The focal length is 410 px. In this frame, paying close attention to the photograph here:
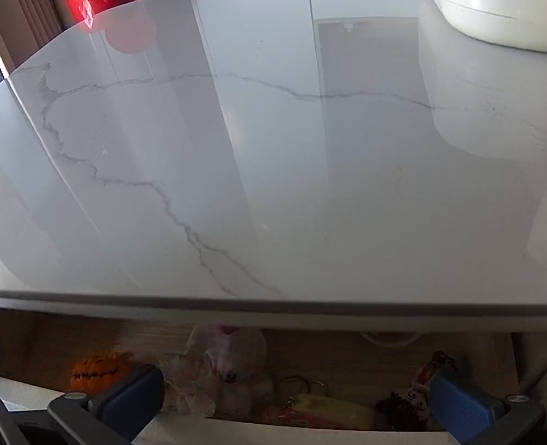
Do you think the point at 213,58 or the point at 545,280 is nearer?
the point at 545,280

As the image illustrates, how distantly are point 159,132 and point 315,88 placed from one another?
0.305 ft

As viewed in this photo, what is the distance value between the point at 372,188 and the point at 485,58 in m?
0.18

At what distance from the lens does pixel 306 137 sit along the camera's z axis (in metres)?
0.19

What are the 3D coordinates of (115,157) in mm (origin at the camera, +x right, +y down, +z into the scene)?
(-87, -38, 211)

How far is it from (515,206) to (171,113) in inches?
7.55

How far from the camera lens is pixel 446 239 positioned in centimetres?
14.0

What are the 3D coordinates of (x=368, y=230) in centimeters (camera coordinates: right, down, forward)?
(3.5, 0.2, 14.8)

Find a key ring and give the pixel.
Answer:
[323,410]

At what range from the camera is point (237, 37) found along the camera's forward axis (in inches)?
12.57

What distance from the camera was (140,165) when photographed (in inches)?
7.87

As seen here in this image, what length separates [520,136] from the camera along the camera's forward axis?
0.598 feet

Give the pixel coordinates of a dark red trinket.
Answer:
(421, 384)

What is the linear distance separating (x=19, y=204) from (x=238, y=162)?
130mm

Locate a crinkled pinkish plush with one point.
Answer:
(225, 362)

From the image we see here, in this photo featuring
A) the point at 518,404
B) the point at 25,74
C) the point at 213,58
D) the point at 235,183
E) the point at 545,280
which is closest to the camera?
the point at 518,404

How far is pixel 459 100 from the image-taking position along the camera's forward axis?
21.1 centimetres

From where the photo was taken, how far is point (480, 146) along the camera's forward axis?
0.18 metres

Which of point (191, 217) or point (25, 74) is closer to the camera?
point (191, 217)

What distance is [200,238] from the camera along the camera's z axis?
15.6 centimetres
